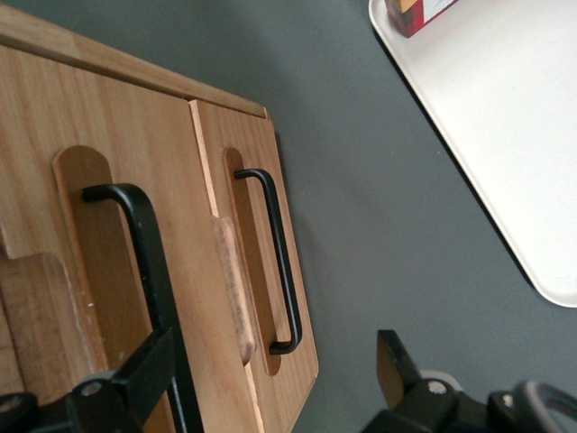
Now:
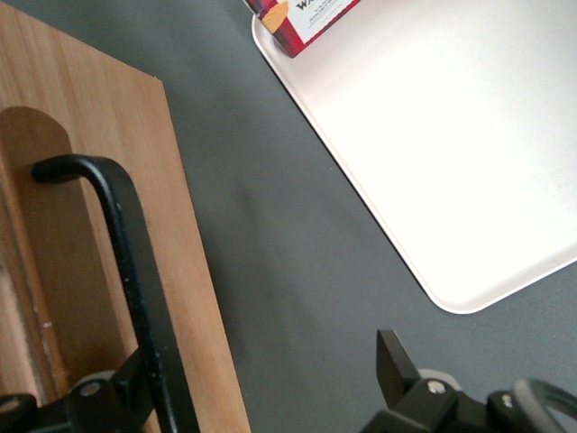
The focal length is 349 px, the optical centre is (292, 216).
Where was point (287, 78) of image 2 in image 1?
[401, 59]
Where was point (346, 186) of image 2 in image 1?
[455, 171]
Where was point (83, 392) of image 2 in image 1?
on the gripper
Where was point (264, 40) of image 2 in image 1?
[379, 18]
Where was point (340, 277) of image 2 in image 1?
[439, 262]
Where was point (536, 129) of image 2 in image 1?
out of view
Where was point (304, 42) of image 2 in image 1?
[424, 21]
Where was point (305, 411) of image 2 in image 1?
hidden
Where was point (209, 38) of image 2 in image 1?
[319, 16]
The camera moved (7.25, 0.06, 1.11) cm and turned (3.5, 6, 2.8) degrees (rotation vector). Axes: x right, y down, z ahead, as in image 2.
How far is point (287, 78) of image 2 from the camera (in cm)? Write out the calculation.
In image 1: (401, 59)
Lens distortion: small
With the camera's turn undone = (401, 59) rotated by (-3.5, -6, -2.8) degrees = (353, 84)
Shift in x = 353 - 287 = 66 px
Pixels from centre = 353 - 292 = 61 px
Depth = (focal length * move right - pixels from centre * move ahead) / shift = (349 * 7.25 - 61 * 1.11) / 66 = (2530.25 - 67.71) / 66 = 2462.54 / 66 = 37.3 cm
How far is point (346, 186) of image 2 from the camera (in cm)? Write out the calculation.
In image 1: (455, 171)
Lens distortion: small
With the camera's turn undone = (455, 171) rotated by (-3.5, -6, -2.8) degrees = (410, 187)
Shift in x = 410 - 346 = 64 px
Pixels from centre = 410 - 292 = 118 px
Depth = (focal length * move right - pixels from centre * move ahead) / shift = (349 * 7.25 - 118 * 1.11) / 64 = (2530.25 - 130.98) / 64 = 2399.27 / 64 = 37.5 cm
